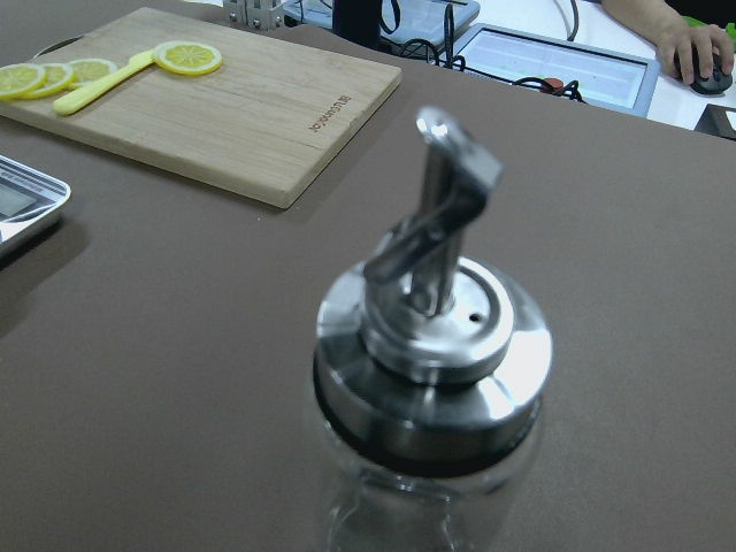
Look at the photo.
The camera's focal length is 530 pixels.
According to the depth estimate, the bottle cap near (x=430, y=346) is 10.2 centimeters from the camera.
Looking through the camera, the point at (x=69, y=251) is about 35.7 centimeters away.
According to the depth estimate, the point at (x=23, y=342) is 30.3 centimeters from the camera.
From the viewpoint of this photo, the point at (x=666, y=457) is 27.5 centimeters away.
